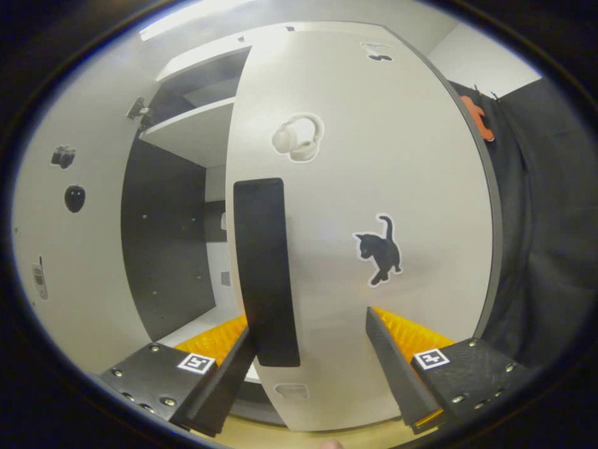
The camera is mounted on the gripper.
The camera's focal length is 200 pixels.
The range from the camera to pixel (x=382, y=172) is 0.15 m.
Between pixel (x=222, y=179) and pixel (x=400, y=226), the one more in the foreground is pixel (x=400, y=226).
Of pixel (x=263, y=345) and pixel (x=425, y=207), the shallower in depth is pixel (x=263, y=345).
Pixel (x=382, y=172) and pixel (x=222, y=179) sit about 0.43 m from each other.
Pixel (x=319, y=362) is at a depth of 0.14 m.
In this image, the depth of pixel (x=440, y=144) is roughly 0.14 m.
